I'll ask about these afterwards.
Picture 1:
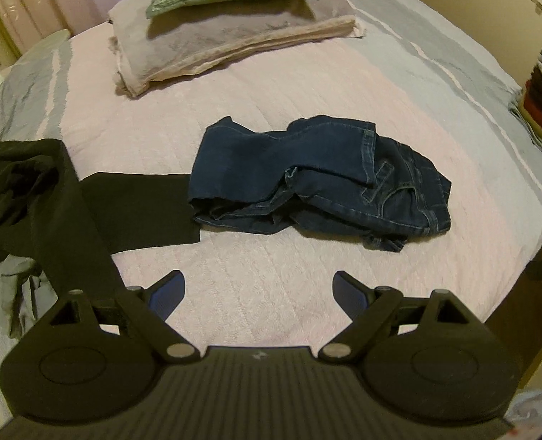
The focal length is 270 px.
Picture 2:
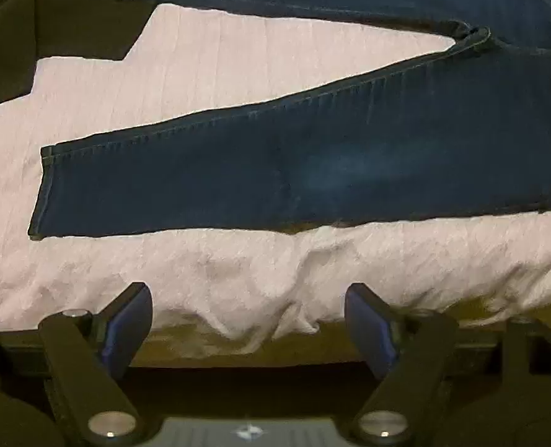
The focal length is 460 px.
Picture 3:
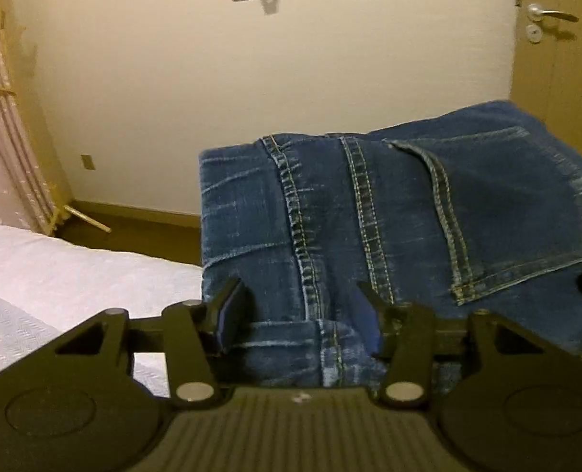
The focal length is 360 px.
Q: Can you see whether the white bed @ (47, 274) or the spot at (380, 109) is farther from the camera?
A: The spot at (380, 109)
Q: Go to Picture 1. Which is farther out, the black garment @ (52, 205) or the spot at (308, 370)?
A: The black garment @ (52, 205)
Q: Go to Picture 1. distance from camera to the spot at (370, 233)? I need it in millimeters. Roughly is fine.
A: Approximately 404mm
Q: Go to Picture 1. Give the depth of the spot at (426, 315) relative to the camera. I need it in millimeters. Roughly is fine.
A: Approximately 74mm
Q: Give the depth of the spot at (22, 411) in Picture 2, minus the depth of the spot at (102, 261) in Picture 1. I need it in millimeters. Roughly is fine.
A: -337mm
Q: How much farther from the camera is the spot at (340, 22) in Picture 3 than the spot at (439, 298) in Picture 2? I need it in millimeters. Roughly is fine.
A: 663mm
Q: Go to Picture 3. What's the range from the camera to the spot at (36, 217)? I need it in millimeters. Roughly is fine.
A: Approximately 1514mm
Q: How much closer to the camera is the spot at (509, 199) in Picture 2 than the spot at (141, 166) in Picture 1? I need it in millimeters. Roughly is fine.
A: 70mm
